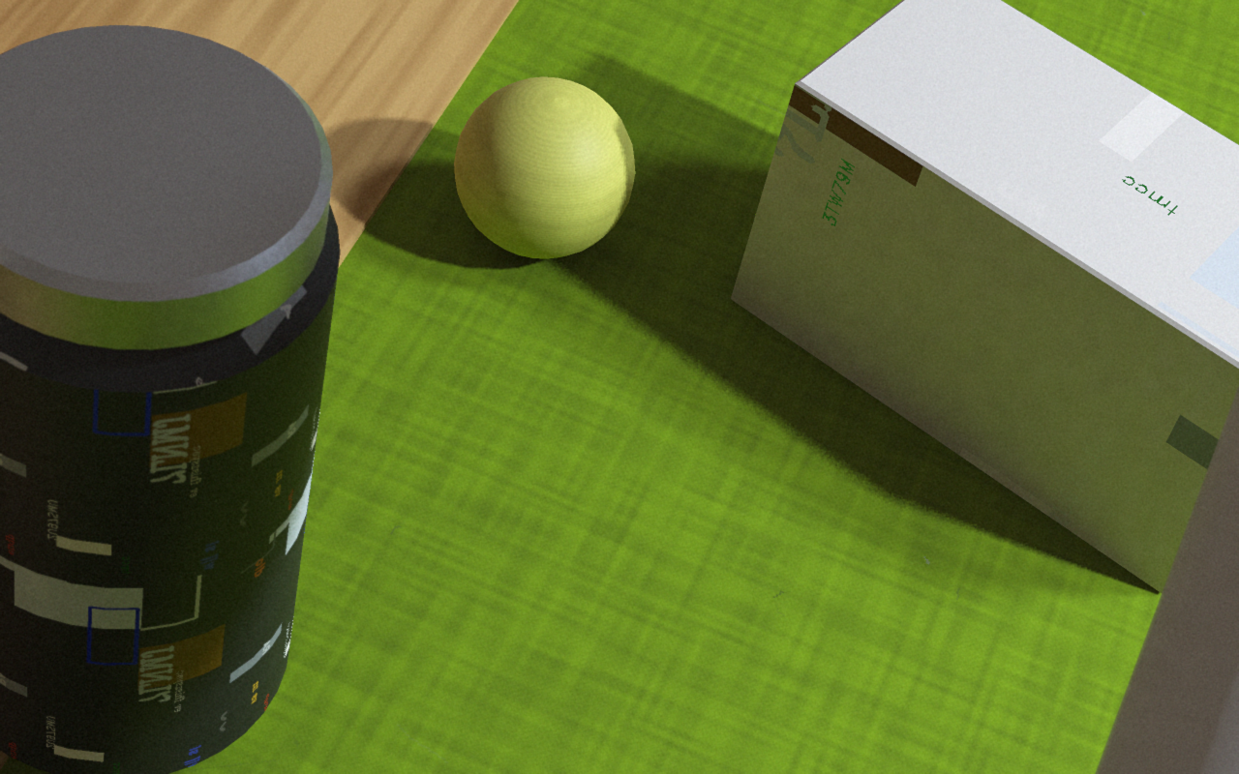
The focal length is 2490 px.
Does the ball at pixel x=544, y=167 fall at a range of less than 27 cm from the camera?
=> no
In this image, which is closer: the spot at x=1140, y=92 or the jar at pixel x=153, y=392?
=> the jar at pixel x=153, y=392
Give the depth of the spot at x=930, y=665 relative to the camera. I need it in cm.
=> 53.9 cm
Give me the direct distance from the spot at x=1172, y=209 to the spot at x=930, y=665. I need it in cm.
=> 11.2 cm
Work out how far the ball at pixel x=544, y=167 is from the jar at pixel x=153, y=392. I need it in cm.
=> 19.1 cm
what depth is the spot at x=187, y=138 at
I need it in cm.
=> 40.5 cm
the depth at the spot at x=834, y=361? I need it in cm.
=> 59.1 cm
